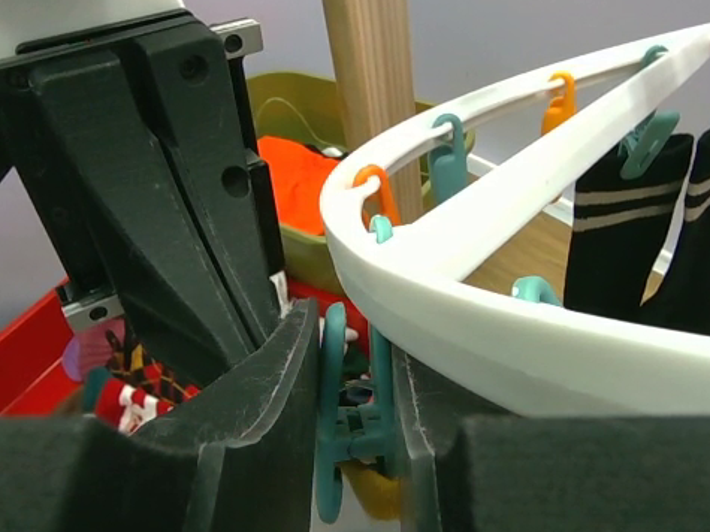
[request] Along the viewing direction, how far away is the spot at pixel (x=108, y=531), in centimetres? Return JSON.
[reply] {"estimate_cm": 4.1}
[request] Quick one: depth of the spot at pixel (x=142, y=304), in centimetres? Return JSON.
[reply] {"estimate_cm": 18.3}
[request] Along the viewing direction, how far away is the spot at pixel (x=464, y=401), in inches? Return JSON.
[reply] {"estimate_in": 3.4}
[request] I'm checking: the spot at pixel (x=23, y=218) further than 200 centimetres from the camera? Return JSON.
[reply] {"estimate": false}
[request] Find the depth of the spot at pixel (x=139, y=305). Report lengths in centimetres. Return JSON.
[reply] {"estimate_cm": 18.5}
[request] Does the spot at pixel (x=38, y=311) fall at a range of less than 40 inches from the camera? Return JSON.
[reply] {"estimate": true}
